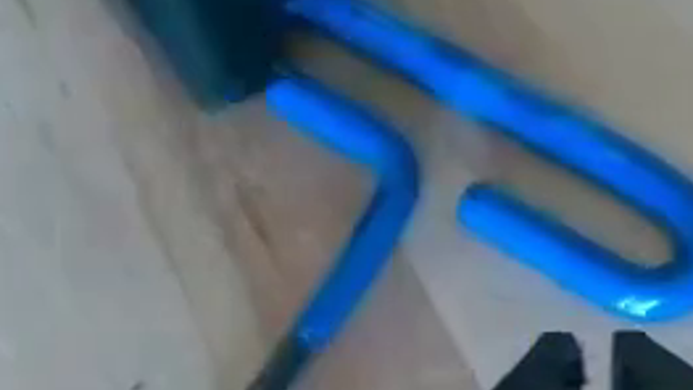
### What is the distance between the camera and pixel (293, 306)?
6.2 in.

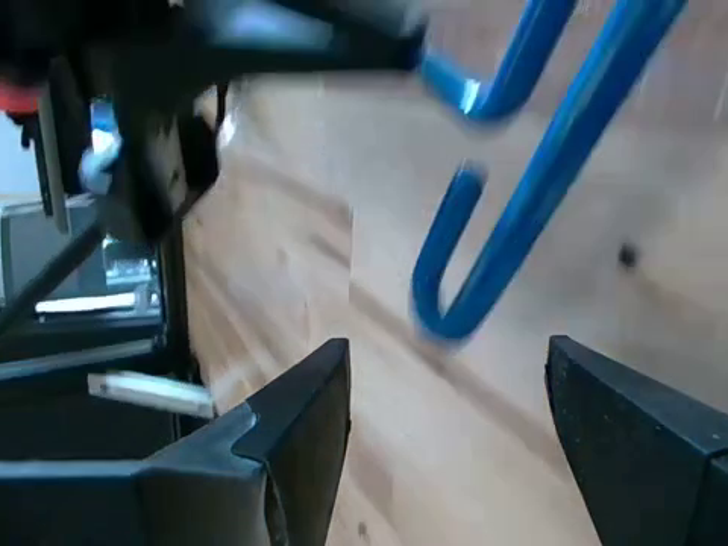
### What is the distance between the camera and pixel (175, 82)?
5.2 in.

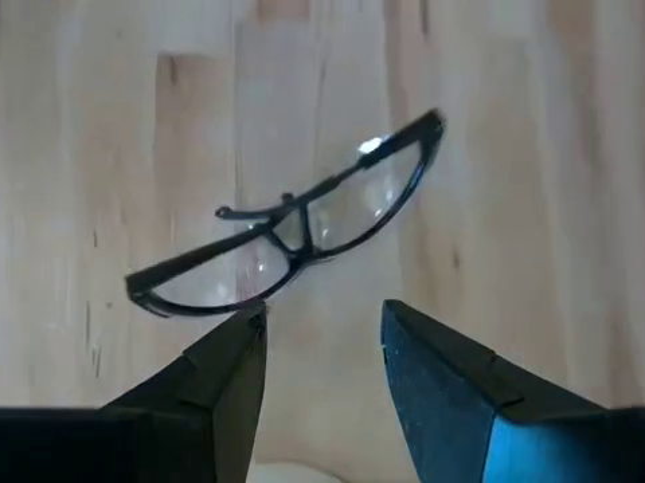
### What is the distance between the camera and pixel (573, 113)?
10.6 in.

